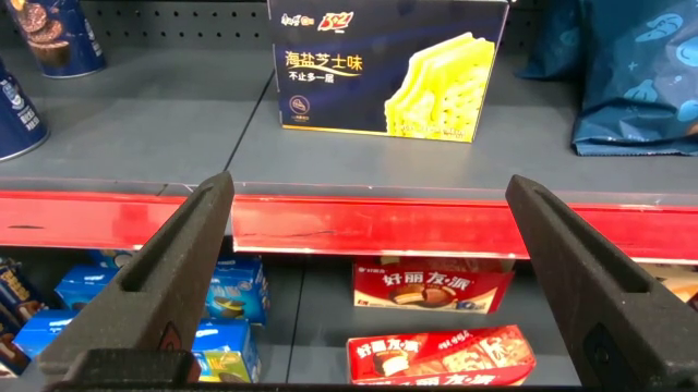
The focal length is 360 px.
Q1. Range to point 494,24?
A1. 0.284 m

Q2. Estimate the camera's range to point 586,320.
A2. 0.082 m

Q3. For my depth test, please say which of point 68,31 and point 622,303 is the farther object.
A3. point 68,31

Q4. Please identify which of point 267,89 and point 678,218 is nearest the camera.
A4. point 678,218

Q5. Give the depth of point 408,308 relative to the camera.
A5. 0.640 m

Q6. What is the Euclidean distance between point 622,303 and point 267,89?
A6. 0.371 m

